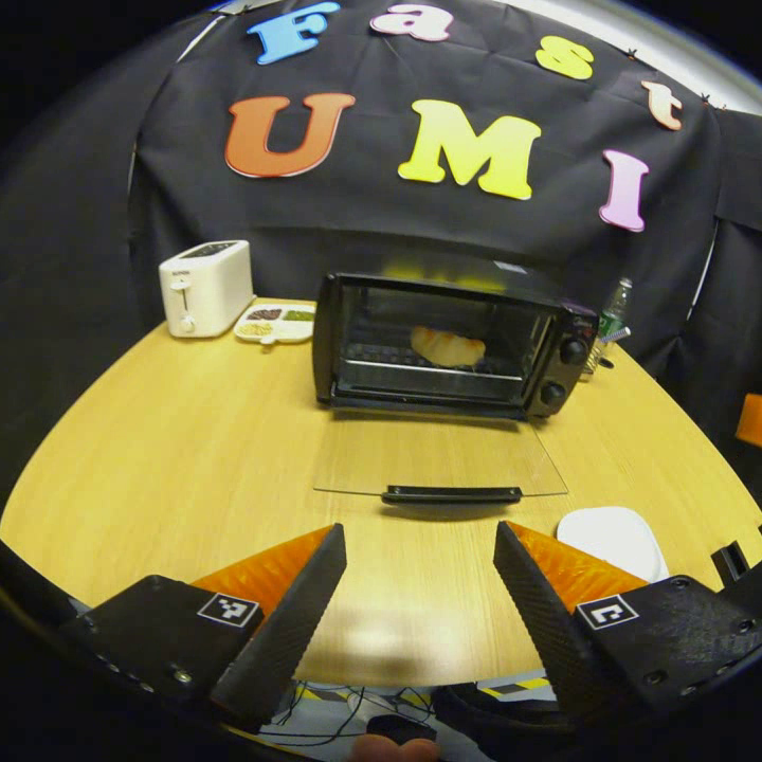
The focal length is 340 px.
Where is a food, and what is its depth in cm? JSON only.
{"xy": [448, 350], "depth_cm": 39.2}
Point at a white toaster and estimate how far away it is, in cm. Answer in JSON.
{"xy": [203, 276], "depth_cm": 40.4}
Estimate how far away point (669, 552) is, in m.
0.268
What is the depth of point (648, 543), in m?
0.271
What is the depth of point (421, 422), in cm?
41.0
